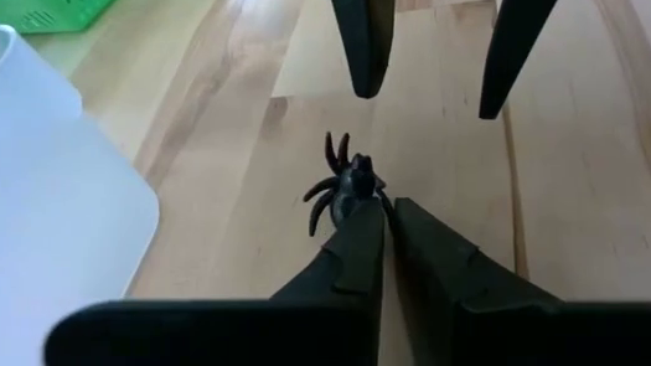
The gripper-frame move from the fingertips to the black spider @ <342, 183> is 13 mm to the left, 6 mm up and 8 mm forward.
